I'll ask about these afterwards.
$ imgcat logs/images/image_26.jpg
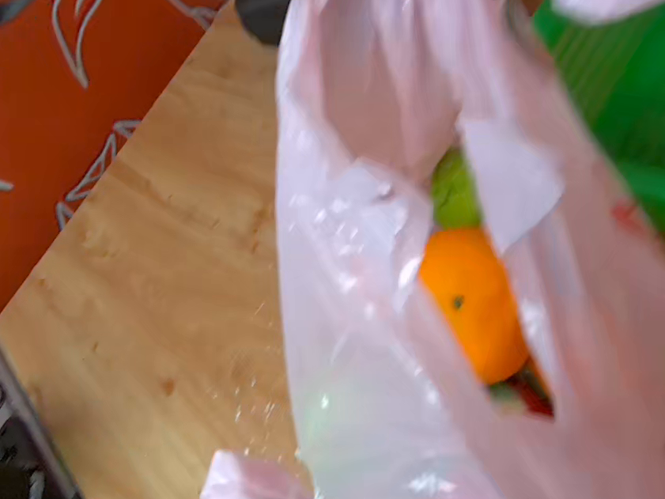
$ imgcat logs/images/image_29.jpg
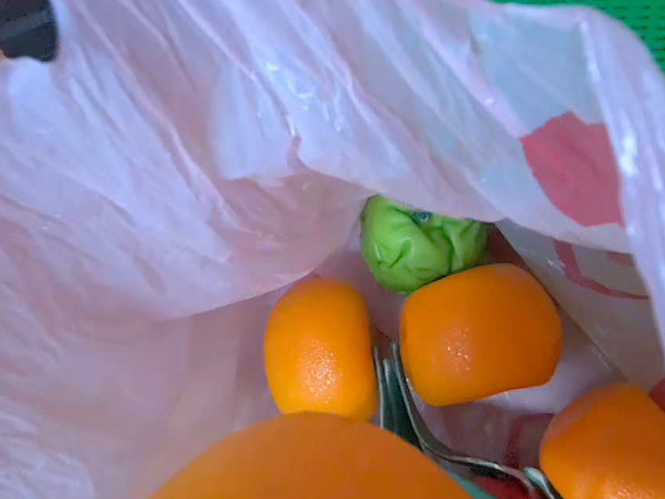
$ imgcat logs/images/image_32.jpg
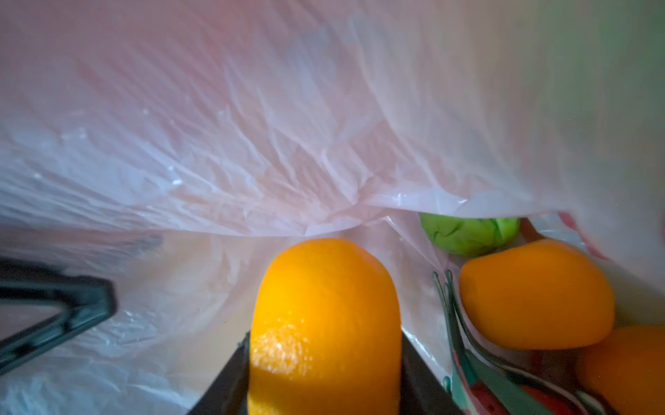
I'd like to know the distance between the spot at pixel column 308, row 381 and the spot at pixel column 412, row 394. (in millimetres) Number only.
33
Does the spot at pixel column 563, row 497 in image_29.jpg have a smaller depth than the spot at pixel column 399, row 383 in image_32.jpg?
no
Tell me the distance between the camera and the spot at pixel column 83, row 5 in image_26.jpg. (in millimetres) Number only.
688
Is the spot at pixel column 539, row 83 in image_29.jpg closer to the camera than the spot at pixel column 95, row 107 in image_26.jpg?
yes
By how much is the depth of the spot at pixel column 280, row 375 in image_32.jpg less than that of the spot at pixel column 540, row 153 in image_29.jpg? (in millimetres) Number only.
23
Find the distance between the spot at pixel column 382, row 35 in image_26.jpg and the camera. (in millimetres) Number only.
199
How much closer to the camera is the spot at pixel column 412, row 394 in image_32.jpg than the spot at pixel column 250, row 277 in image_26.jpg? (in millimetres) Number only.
443
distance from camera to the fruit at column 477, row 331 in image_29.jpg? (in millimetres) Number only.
249
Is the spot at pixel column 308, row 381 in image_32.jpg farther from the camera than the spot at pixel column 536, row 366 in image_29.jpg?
no
